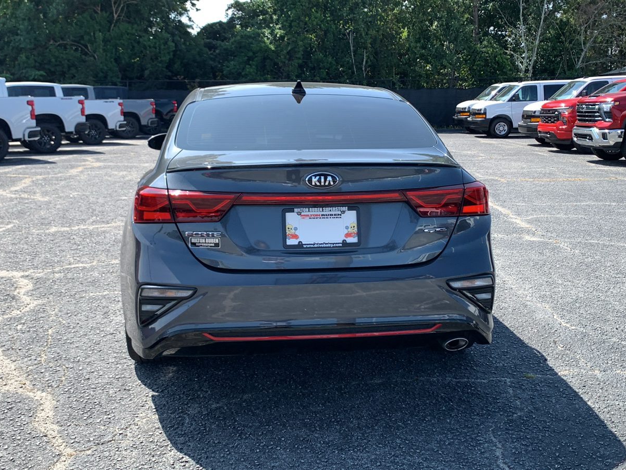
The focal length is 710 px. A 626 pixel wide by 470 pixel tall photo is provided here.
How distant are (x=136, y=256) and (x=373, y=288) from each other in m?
1.09

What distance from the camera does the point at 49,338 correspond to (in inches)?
174

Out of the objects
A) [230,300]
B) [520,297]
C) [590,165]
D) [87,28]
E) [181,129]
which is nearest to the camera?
[230,300]

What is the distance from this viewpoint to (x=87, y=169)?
1408 centimetres

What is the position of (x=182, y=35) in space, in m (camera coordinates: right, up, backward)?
(-7.03, 10.75, -38.45)

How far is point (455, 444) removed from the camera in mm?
3104

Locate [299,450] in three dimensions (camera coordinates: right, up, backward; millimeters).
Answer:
(-57, -929, -3063)

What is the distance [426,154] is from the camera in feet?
11.7

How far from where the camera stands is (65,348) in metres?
4.26

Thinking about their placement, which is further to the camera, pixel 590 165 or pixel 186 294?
pixel 590 165

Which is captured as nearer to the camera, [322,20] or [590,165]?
[590,165]

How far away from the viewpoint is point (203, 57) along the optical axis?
38.3 m

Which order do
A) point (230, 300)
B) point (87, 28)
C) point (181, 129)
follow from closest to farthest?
point (230, 300) < point (181, 129) < point (87, 28)

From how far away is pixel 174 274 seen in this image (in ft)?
10.3

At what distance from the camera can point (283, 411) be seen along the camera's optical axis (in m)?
3.45

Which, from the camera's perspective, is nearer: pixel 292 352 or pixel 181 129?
pixel 292 352

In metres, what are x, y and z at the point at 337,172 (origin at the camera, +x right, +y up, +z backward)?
(0.11, 0.28, -3.22)

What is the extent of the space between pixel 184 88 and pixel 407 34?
12.5 metres

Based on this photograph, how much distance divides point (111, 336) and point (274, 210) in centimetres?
184

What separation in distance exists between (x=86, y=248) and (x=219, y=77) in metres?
33.2

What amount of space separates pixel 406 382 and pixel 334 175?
1.29m

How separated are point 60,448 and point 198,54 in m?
37.1

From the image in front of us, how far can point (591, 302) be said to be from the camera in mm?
5138
